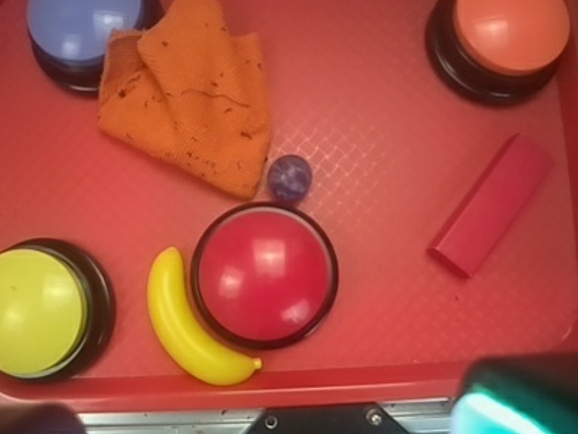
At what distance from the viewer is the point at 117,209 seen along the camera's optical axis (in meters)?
0.289

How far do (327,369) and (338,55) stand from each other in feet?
0.648

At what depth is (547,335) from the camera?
286 mm

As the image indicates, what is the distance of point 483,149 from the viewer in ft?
1.006

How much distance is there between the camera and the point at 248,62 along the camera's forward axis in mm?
294

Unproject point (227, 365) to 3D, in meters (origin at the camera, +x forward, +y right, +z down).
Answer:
(0.258, -0.034, 0.082)

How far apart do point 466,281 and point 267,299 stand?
0.416 ft

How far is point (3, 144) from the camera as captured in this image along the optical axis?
0.294 meters

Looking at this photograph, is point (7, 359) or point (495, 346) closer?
point (7, 359)

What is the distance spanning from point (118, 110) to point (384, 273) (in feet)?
0.607

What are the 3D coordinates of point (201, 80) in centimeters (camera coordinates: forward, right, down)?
(27.2, -4.9, -7.7)

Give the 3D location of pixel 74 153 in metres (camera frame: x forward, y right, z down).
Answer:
(0.295, -0.133, -0.040)

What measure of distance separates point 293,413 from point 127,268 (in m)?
0.130

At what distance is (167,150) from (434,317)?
186 mm

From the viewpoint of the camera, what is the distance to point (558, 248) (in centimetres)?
29.7

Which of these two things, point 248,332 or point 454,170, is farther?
point 454,170

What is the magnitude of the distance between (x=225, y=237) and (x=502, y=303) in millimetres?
174

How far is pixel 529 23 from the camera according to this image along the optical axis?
0.934 ft

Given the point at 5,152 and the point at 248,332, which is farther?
the point at 5,152

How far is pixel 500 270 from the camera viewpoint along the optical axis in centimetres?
29.2

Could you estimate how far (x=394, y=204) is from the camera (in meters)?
0.297
